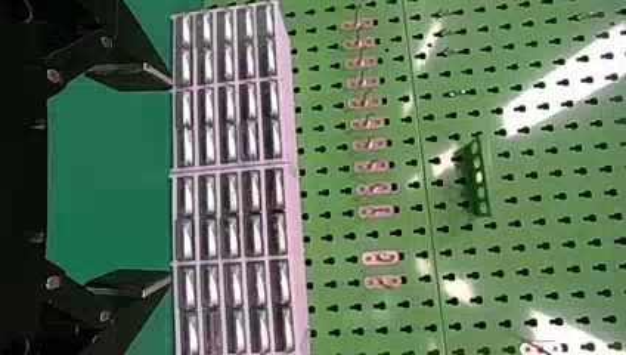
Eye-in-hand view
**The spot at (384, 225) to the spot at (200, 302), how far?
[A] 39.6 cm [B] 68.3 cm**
[A] 39.6 cm

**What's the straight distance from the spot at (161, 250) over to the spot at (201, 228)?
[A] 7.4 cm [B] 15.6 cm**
[A] 7.4 cm

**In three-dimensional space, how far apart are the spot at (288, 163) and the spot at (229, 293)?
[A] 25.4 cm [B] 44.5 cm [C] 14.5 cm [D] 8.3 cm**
[A] 25.4 cm

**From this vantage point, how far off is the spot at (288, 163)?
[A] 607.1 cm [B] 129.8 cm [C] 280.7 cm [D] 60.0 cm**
[D] 60.0 cm

